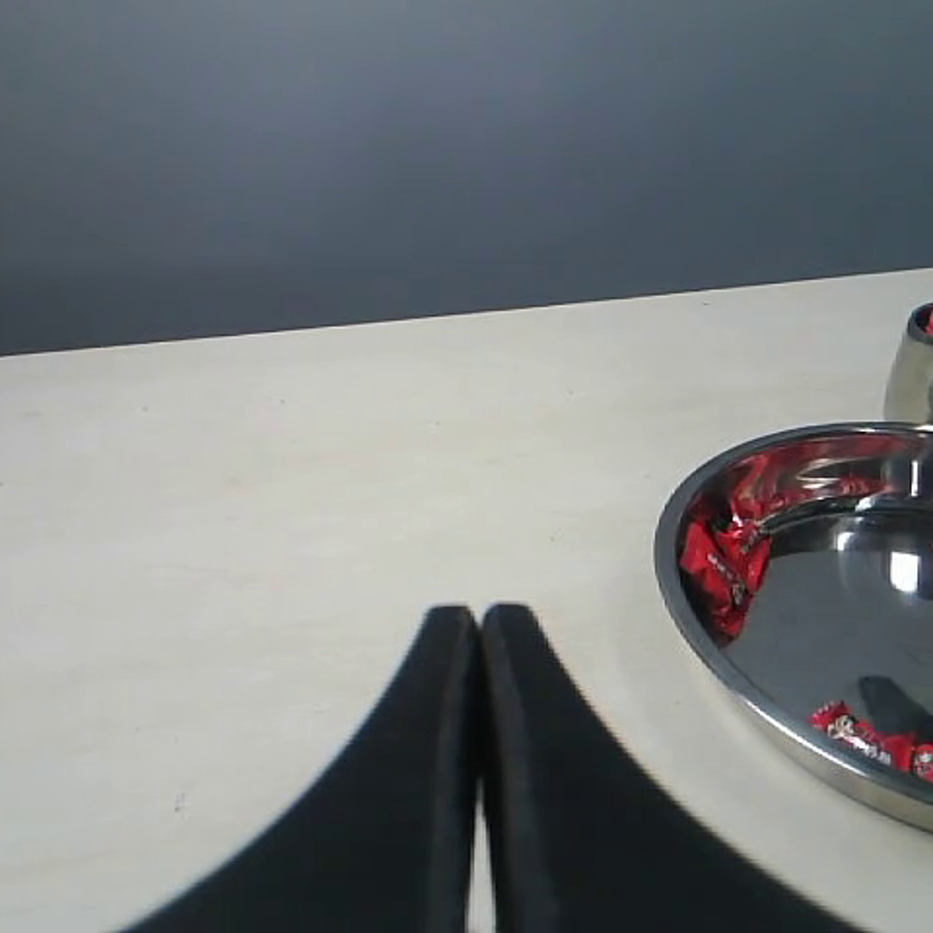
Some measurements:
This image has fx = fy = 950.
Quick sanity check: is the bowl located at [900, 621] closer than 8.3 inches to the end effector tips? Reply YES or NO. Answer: NO
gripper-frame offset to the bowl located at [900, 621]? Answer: right 7.4 inches, down 6.2 inches, forward 10.4 inches
